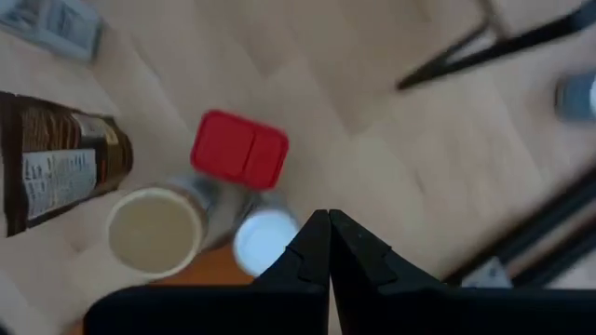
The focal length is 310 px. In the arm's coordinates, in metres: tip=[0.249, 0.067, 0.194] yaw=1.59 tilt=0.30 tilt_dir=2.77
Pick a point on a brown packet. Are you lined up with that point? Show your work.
Brown packet: pixel (67, 149)
Going straight down, the gripper lands at: (287, 169)
Offset right in the image ~ -0.158 m
Offset up in the image ~ 0.023 m
Image right, in the arm's axes = (cos(yaw), sin(yaw)) = (cos(1.59), sin(1.59)) = (-0.019, 1.000)
Image up, in the arm's axes = (-sin(yaw), cos(yaw)) = (-1.000, -0.019)
Move = offset right * image right + offset up * image up = -0.158 * (-0.019, 1.000) + 0.023 * (-1.000, -0.019) = (-0.020, -0.158) m
New position = tip + move = (0.249, 0.067) + (-0.020, -0.158) = (0.229, -0.091) m
Distance to move = sqrt((-0.020)**2 + (-0.158)**2) = 0.159 m
Lined up (within 0.02 m)? 0.159 >= 0.02, so no
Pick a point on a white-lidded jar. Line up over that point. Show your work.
White-lidded jar: pixel (267, 231)
Going straight down, the gripper lands at: (287, 169)
Offset right in the image ~ -0.022 m
Offset up in the image ~ -0.031 m
Image right, in the arm's axes = (cos(yaw), sin(yaw)) = (cos(1.59), sin(1.59)) = (-0.019, 1.000)
Image up, in the arm's axes = (-sin(yaw), cos(yaw)) = (-1.000, -0.019)
Move = offset right * image right + offset up * image up = -0.022 * (-0.019, 1.000) + (-0.031) * (-1.000, -0.019) = (0.031, -0.021) m
New position = tip + move = (0.249, 0.067) + (0.031, -0.021) = (0.280, 0.046) m
Distance to move = sqrt(0.031**2 + (-0.021)**2) = 0.037 m
Lined up already (within 0.02 m)? 0.037 >= 0.02, so no
